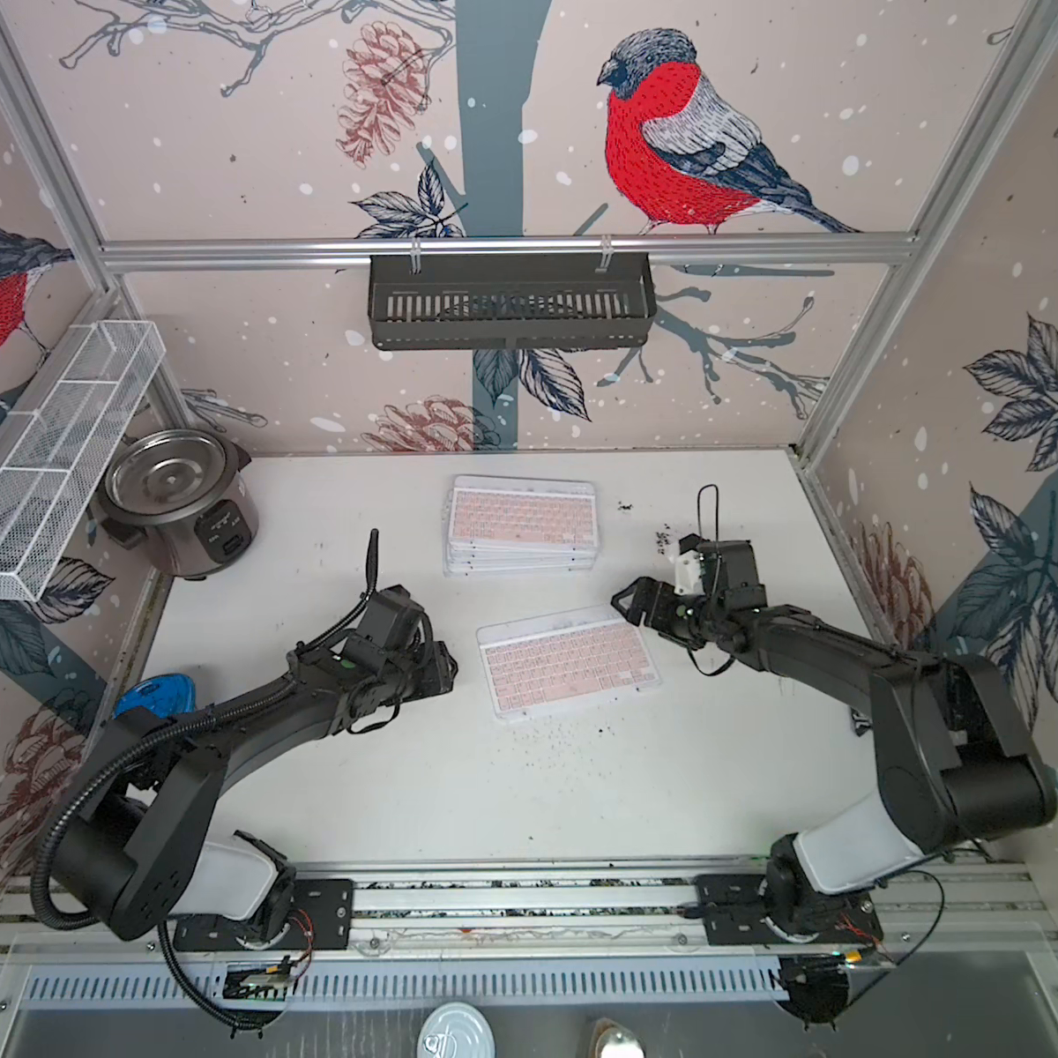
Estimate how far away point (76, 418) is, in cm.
85.2
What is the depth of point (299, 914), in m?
0.74
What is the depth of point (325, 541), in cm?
109.5
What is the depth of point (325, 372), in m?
1.14
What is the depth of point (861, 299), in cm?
103.3
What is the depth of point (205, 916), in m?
0.74
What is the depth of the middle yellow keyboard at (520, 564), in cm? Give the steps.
Actual size ≈ 24.8 cm
Edges: (445, 569), (595, 560)
Size in pixels = √((595 − 445)² + (569 − 560)²) = 150 px
Focal length ≈ 640 px
Depth = focal length × actual size / size in pixels = 640 × 24.8 / 150 = 105.8 cm
